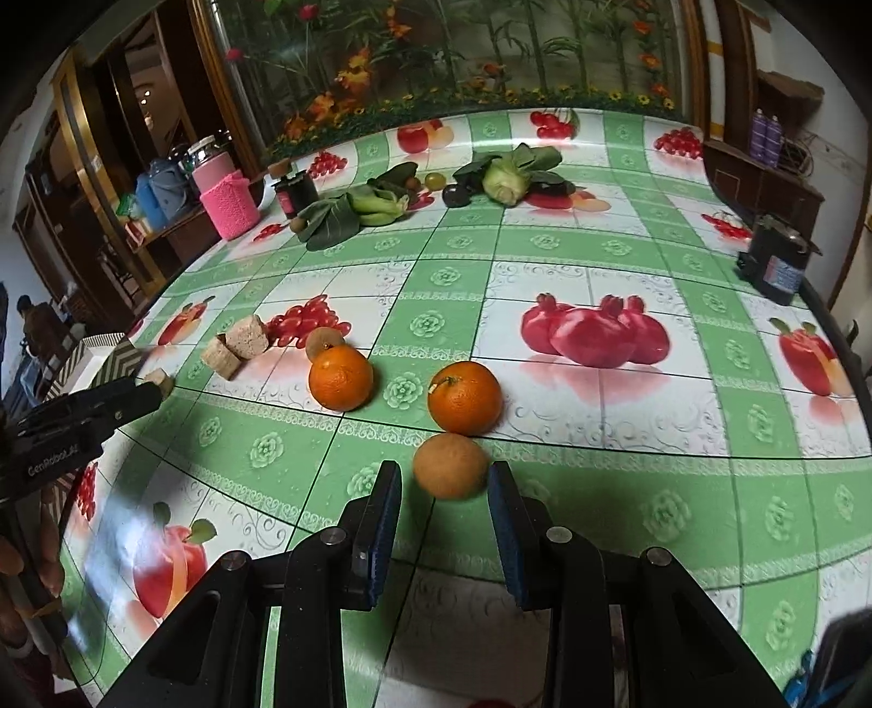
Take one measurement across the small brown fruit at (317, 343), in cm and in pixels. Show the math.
True size ≈ 2.3 cm
Opposite edges: (304, 350), (340, 332)
Size in the image = √((340 - 304)² + (350 - 332)²) = 40 px
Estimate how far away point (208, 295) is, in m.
0.32
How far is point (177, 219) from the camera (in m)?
1.11
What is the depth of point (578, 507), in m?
0.12
